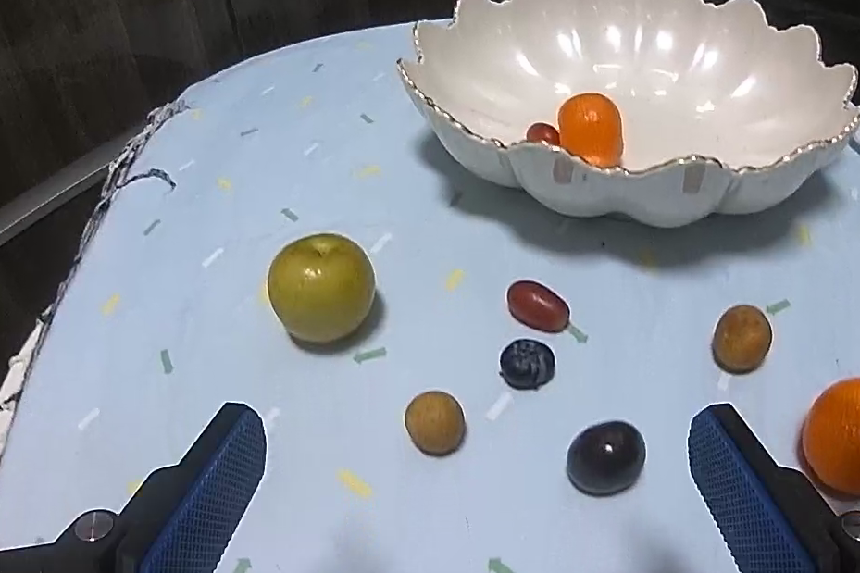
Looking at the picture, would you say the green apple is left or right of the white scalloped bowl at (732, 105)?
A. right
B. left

B. left

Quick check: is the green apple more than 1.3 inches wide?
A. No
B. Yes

B. Yes

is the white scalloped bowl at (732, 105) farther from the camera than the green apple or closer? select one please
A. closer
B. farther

B. farther

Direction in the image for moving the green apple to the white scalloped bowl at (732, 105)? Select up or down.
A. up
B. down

A. up

